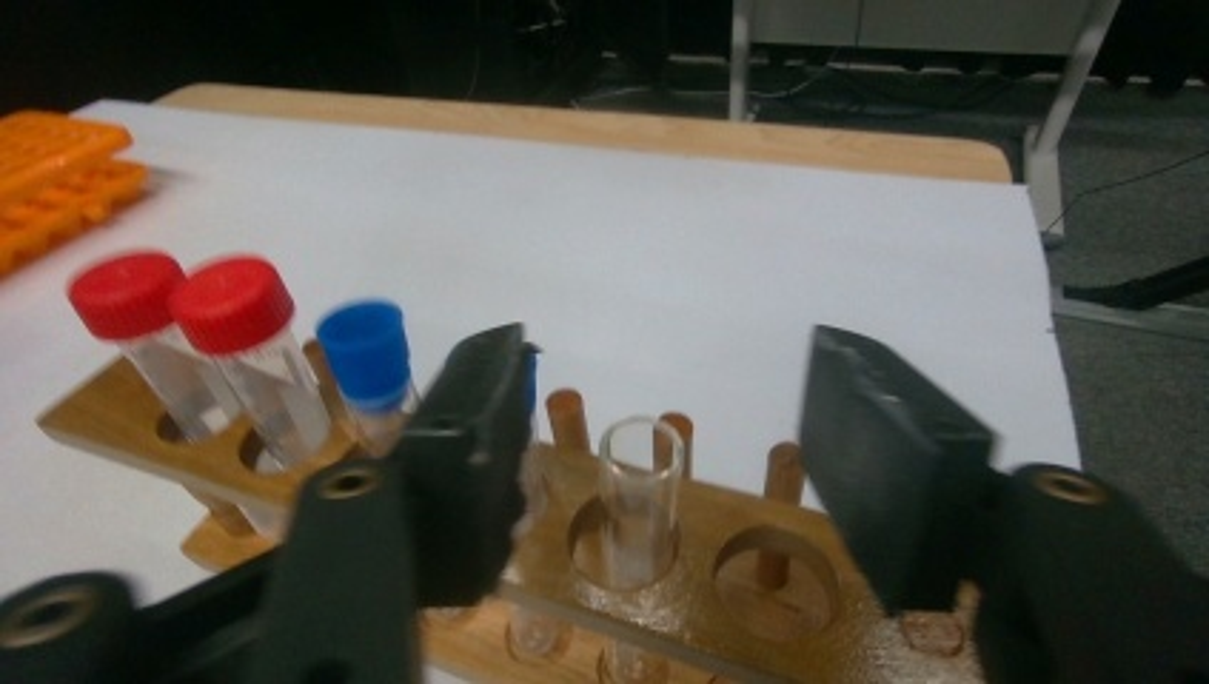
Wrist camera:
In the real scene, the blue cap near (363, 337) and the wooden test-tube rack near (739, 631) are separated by nine centimetres, point to point.
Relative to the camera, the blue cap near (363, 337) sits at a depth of twelve centimetres.
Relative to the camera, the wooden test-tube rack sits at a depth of eleven centimetres.
